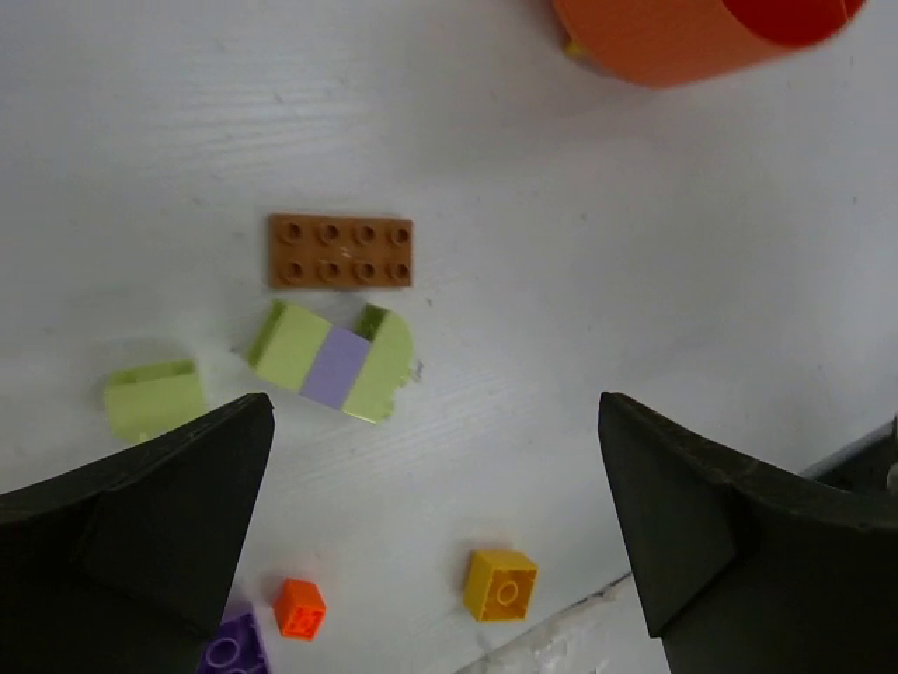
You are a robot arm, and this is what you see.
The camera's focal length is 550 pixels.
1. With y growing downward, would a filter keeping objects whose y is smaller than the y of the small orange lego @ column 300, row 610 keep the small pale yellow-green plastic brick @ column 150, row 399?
Yes.
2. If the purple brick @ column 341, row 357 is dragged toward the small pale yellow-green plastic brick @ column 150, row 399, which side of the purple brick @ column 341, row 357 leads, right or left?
Left.
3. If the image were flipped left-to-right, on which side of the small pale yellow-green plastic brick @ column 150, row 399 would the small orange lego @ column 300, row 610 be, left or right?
Left.
